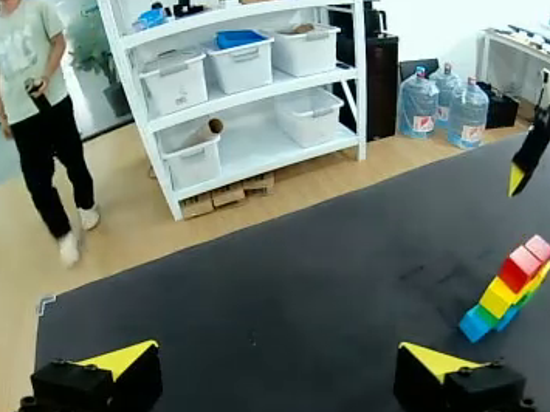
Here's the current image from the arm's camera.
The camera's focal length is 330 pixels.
**Question:** What's the camera depth reading for the point at (409,199) (inches)?
**Answer:** ~20in.

**Question:** The point at (70,304) vs the point at (391,127), which is nearer the lens?
**Answer:** The point at (70,304).

**Question:** Give me the range from the camera to the point at (394,260). Give it in inches.
**Answer:** ~16in.

**Question:** checking depth order, the point at (101,381) or the point at (256,206) nearer the camera?
**Answer:** The point at (101,381).

**Question:** Say the depth of the point at (178,299). Give it in inches.
**Answer:** ~16in.

**Question:** how far is the point at (394,260) from the point at (70,304) in real life
Give it in inches.
**Answer:** ~19in.

